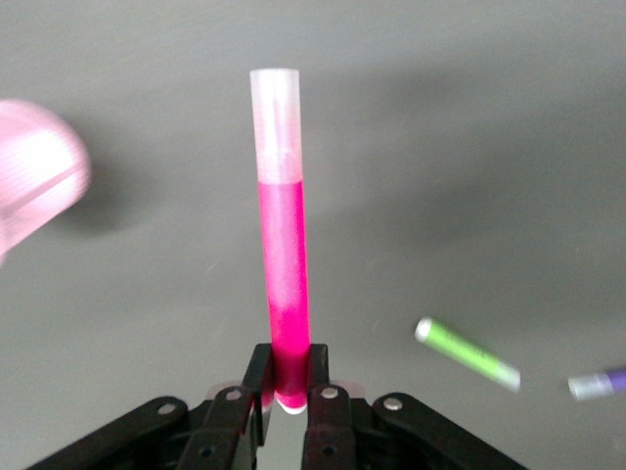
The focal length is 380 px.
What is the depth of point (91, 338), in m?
0.360
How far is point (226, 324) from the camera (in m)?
0.354
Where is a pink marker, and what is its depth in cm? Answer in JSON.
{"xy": [275, 85], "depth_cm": 11.9}
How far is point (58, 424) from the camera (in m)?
0.423
